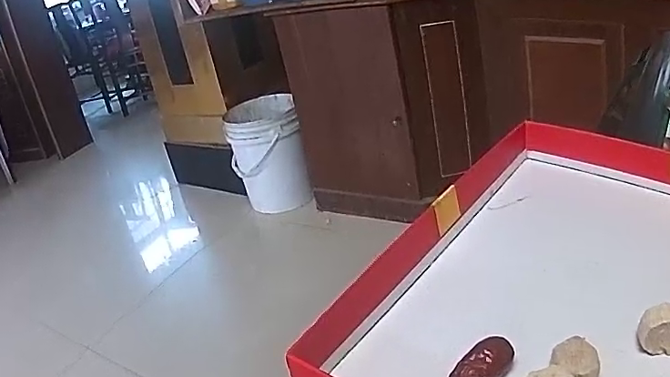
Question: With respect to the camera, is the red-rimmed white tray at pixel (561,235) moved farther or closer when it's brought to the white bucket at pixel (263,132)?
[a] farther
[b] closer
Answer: [a] farther

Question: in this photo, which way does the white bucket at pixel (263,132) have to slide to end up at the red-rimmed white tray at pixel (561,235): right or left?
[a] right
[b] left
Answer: [a] right

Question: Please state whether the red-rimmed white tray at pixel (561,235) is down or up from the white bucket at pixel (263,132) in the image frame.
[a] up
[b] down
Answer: [b] down

